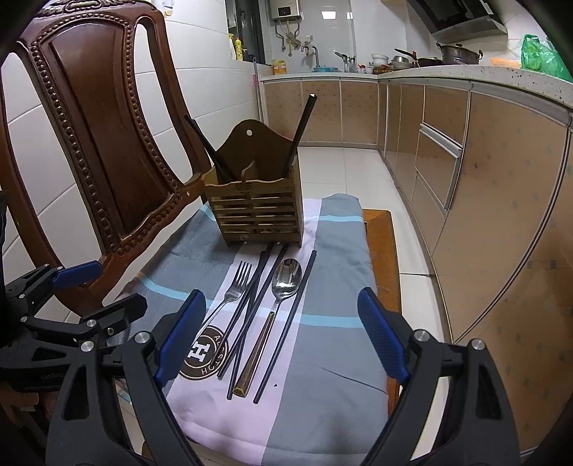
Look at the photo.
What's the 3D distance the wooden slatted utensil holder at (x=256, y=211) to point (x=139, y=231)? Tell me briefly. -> Approximately 197 mm.
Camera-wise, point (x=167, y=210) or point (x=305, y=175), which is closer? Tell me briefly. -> It's point (x=167, y=210).
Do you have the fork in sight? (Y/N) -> Y
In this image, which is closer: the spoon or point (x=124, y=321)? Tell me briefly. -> Should be point (x=124, y=321).
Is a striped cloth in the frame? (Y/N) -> Y
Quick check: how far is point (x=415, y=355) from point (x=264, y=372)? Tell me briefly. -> I get 186 mm.
